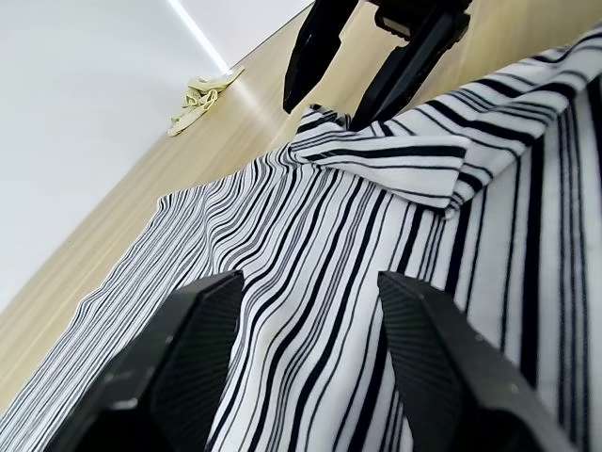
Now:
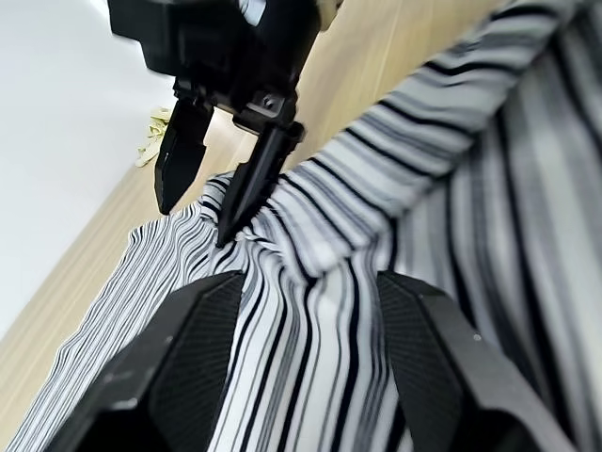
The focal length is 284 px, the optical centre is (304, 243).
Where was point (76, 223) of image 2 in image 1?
[103, 184]
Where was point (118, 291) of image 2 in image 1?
[143, 254]
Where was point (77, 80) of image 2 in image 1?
[118, 41]
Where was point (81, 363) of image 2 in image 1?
[102, 318]
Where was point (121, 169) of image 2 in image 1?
[152, 136]
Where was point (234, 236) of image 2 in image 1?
moved
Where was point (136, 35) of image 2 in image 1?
out of view
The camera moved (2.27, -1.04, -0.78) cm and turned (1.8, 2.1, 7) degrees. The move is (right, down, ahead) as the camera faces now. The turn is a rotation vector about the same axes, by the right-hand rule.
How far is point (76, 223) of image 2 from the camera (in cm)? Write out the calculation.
Same point in image 1: (103, 184)
Lens distortion: small
Without the rotation = (103, 184) rotated by (-1.8, -2.1, -7) degrees = (83, 218)
Disparity in x = 83 − 76 = 7 px, too small to triangulate
Depth ≈ 66.7 cm
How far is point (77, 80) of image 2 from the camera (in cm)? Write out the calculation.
Same point in image 1: (118, 41)
Lens distortion: small
Without the rotation = (118, 41) rotated by (-1.8, -2.1, -7) degrees = (84, 74)
Disparity in x = 84 − 77 = 7 px, too small to triangulate
Depth ≈ 69.3 cm
